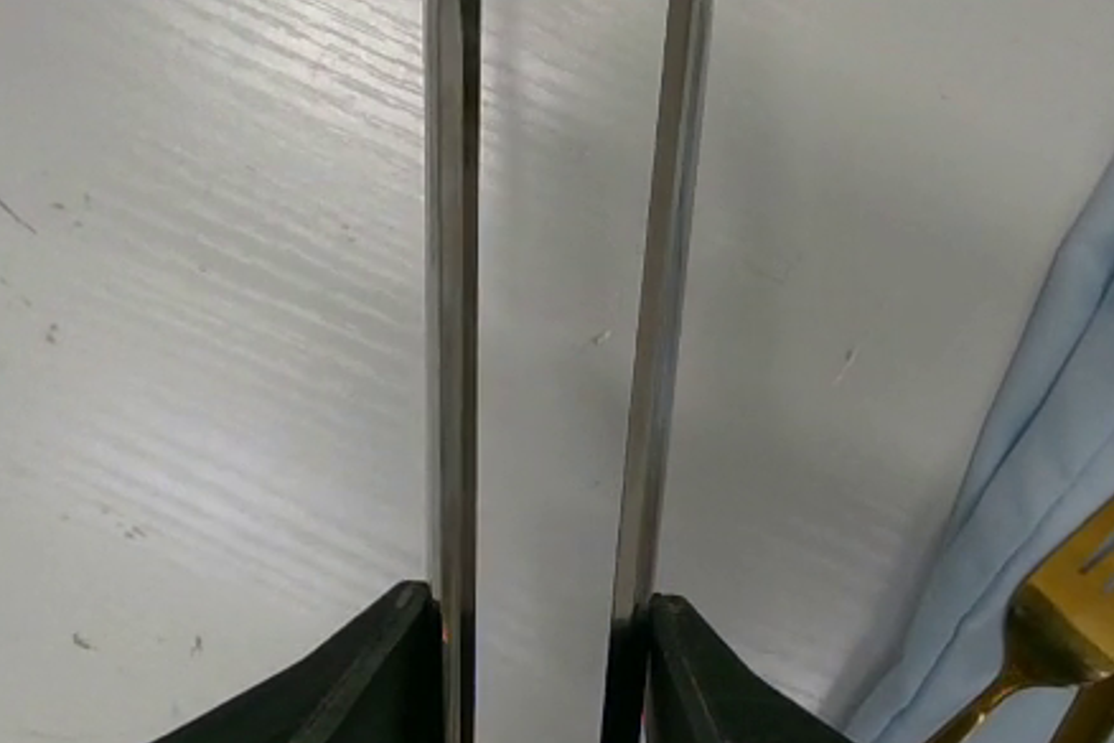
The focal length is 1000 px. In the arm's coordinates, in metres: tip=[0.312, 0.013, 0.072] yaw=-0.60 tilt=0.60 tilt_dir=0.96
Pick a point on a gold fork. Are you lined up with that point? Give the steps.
Gold fork: at (1079, 617)
Going straight down, the gripper lands at: (545, 499)
Error right in the image ~ 0.107 m
Error up in the image ~ -0.018 m
Image right, in the arm's axes = (cos(yaw), sin(yaw)) = (cos(-0.60), sin(-0.60)) = (0.825, -0.565)
Image up, in the arm's axes = (-sin(yaw), cos(yaw)) = (0.565, 0.825)
Move = error right * image right + error up * image up = 0.107 * (0.825, -0.565) + (-0.018) * (0.565, 0.825) = (0.078, -0.075) m
New position = tip + move = (0.312, 0.013) + (0.078, -0.075) = (0.390, -0.062) m
Distance to move = sqrt(0.078**2 + (-0.075)**2) = 0.108 m
Lined up (within 0.02 m)? 0.108 >= 0.02, so no
